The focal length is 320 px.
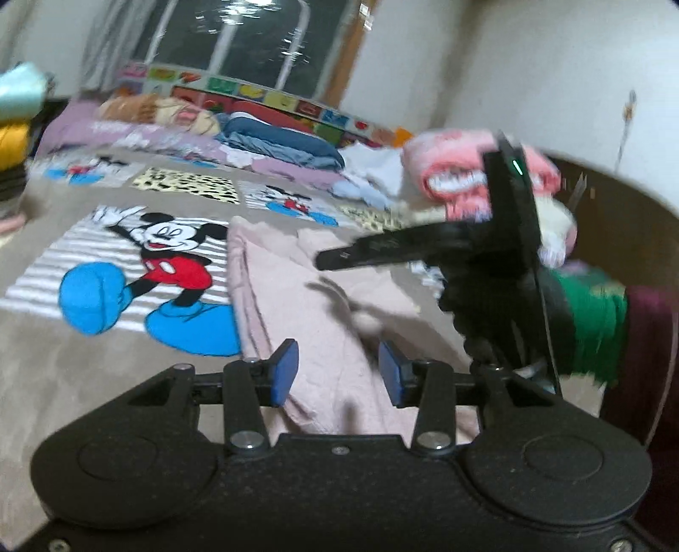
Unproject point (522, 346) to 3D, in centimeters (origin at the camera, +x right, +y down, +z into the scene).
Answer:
(13.0, 5.2, 19.7)

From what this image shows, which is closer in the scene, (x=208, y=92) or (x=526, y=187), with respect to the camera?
(x=526, y=187)

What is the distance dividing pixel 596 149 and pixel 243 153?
1.620 m

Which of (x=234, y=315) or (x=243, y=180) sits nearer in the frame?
(x=234, y=315)

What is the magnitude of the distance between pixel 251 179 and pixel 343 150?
33.33 inches

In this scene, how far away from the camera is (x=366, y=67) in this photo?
169.3cm

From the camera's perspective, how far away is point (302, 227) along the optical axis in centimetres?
67.2

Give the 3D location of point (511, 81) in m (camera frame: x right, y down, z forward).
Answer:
(1.037, -1.171, 1.463)

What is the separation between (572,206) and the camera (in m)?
1.076

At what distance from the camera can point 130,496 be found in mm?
39

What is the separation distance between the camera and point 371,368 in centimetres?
25.7

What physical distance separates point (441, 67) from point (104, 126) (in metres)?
2.127

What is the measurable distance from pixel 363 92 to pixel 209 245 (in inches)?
69.72

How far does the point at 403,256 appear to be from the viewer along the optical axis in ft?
0.709

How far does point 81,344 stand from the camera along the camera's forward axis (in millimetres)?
179

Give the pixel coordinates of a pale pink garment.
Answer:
[323, 306]

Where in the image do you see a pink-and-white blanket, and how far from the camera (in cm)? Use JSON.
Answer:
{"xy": [458, 170], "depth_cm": 106.6}

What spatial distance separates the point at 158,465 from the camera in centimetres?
4.7

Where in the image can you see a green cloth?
(603, 323)

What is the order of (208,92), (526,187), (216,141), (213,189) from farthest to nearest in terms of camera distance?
(208,92) → (216,141) → (213,189) → (526,187)

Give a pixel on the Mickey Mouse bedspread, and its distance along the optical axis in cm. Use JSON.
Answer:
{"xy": [85, 382], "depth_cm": 15.3}
